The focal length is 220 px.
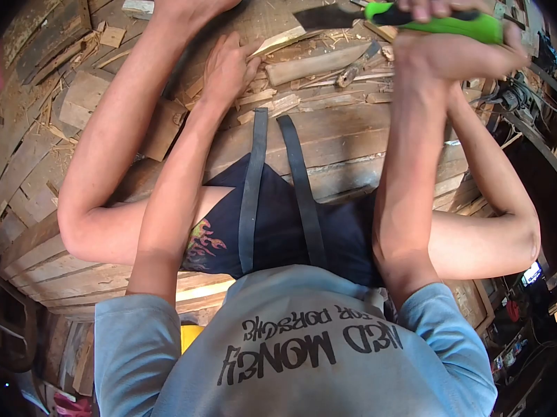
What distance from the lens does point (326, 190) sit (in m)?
0.45

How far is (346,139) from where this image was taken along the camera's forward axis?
357mm

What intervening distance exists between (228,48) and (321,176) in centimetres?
28.7

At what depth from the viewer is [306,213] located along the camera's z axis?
1.018 ft

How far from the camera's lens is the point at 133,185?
33.9 centimetres

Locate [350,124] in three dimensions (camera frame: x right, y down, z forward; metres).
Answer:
(0.137, -0.161, 0.370)

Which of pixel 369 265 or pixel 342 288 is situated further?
pixel 369 265

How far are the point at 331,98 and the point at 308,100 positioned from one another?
5.0 centimetres

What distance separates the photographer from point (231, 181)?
1.121 ft

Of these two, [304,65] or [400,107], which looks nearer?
[400,107]

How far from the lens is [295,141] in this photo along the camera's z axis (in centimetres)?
34.3

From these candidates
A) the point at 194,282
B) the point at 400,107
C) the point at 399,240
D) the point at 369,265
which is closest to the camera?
the point at 400,107

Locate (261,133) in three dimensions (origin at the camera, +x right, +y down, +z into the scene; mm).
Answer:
(-29, -129, 352)

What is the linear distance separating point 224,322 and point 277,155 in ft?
0.88

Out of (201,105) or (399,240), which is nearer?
(399,240)

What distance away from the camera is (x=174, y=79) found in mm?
302

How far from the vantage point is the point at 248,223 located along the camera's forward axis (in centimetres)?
31.9

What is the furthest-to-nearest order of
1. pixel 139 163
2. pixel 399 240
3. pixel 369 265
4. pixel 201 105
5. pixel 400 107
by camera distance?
pixel 139 163 → pixel 369 265 → pixel 201 105 → pixel 399 240 → pixel 400 107

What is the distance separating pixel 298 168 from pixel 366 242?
16.2 centimetres

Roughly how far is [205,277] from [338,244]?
44.5 cm

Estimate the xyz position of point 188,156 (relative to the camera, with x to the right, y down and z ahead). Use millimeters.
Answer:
(-119, -70, 262)

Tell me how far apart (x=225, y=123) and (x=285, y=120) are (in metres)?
0.13

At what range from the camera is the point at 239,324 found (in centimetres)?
17.2
